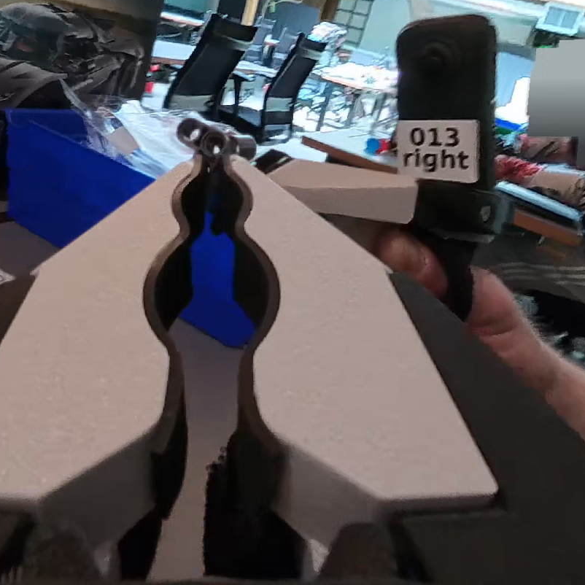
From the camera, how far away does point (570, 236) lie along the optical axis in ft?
4.99

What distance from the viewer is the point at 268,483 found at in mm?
75

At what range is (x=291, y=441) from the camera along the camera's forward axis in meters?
0.07

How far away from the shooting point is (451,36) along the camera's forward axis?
270mm

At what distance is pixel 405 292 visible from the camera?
95 mm

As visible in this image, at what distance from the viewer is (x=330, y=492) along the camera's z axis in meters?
0.07

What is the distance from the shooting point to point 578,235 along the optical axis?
153.0 centimetres

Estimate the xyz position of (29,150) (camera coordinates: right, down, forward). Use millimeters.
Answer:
(-230, -124, 472)

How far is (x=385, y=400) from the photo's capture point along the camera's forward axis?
7.8 centimetres

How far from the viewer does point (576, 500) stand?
7.1 cm
